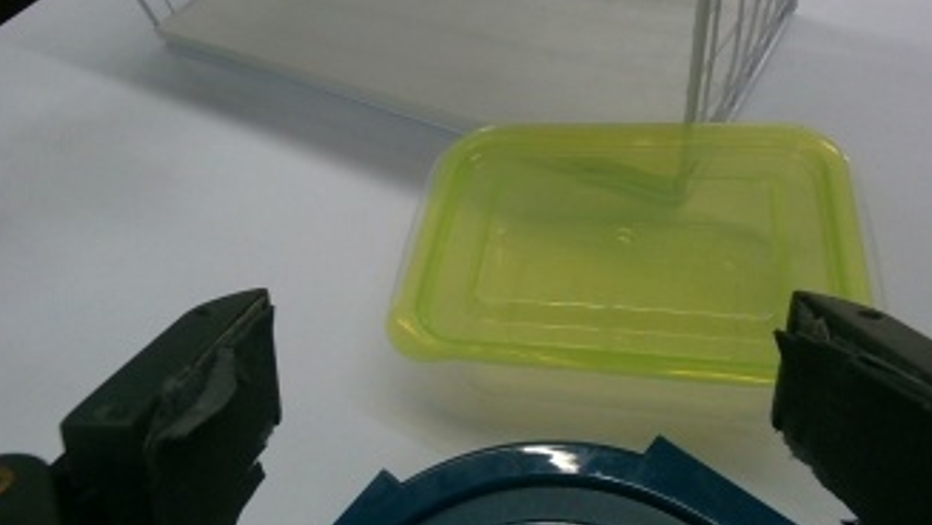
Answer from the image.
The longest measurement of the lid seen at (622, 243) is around 6 in.
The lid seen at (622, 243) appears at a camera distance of 9 in.
